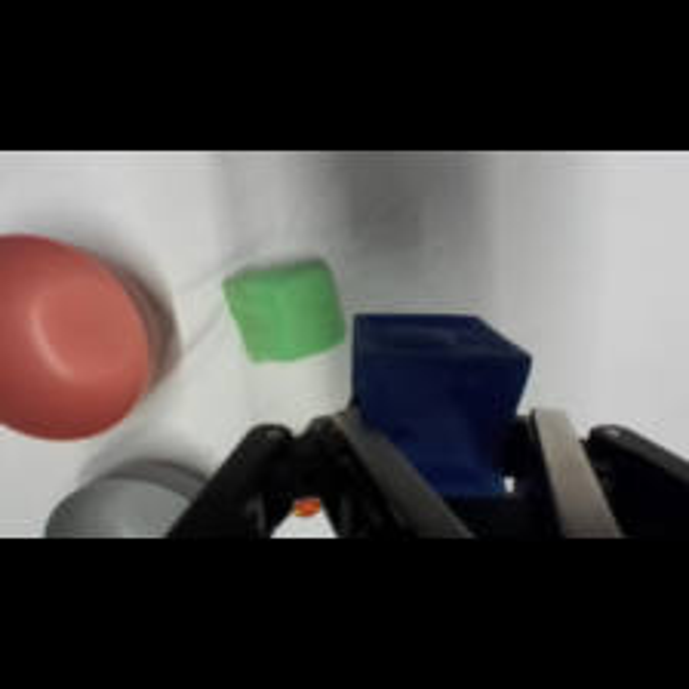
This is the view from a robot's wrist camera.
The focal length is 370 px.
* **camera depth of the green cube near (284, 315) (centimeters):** 30.7
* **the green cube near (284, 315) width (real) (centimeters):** 9.2
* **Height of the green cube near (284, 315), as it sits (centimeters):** 4.1
